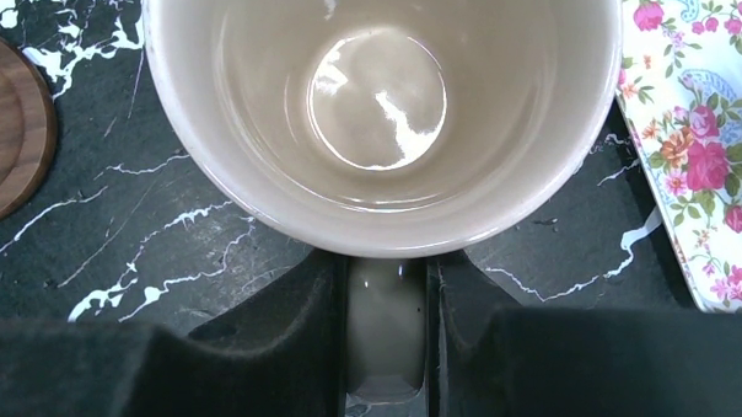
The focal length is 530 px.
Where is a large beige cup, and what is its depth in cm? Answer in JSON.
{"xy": [383, 19], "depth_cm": 14.8}
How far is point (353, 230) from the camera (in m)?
0.104
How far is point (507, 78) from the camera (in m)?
0.132
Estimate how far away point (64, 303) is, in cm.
23.1
